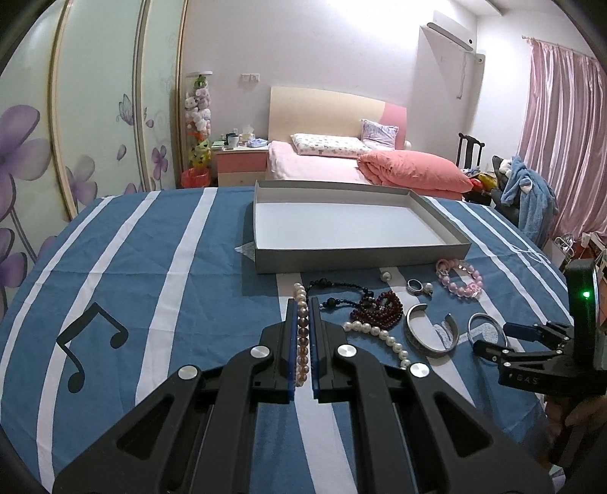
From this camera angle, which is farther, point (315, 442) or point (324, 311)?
point (324, 311)

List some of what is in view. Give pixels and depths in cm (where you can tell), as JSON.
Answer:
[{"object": "pink pearl bracelet", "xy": [302, 334]}, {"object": "shallow grey box", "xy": [360, 258], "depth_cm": 26.8}]

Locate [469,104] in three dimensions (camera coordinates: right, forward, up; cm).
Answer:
(225.8, 210.7, 191.6)

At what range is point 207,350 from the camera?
0.174 m

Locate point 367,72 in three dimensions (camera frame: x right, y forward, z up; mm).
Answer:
(662, 1828, 1769)

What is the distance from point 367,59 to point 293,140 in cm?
121.2

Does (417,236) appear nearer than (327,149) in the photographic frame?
Yes

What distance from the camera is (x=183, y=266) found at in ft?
0.831

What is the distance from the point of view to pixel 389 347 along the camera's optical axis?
193 mm

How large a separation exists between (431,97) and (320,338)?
10.040ft

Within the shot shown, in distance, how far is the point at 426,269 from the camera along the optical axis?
0.960 feet

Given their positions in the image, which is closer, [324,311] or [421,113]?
[324,311]

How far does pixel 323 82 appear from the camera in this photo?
1845 mm

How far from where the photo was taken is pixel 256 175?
194.1 cm

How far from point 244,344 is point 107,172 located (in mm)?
1220

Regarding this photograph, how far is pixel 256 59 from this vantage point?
63.18 inches

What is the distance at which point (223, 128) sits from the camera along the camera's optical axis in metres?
1.929

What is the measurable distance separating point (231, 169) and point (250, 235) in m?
1.770
